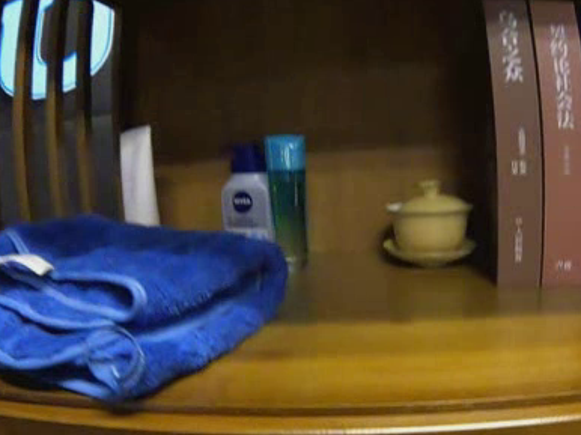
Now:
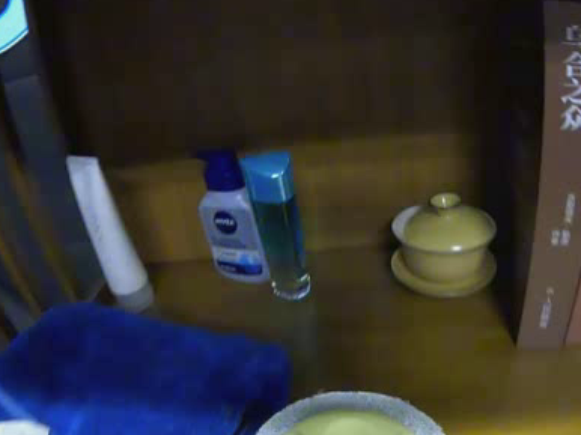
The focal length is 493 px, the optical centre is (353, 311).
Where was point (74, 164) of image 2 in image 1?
[127, 137]
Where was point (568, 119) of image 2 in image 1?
[508, 74]
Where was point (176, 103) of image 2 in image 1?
[216, 113]
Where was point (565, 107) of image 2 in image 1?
[505, 66]
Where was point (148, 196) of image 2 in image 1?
[178, 190]
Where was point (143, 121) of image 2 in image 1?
[186, 126]
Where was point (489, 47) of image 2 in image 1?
[463, 78]
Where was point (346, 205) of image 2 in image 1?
[349, 212]
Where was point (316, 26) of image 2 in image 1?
[332, 60]
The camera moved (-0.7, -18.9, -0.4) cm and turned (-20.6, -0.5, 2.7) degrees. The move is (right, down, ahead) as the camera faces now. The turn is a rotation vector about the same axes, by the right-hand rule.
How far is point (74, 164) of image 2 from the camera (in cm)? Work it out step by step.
Match in image 1: (127, 137)
Lens distortion: too large to triangulate
Depth by eye ≈ 33.8 cm
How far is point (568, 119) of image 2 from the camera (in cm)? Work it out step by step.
Match in image 1: (508, 74)
Lens distortion: too large to triangulate
Depth by eye ≈ 22.6 cm
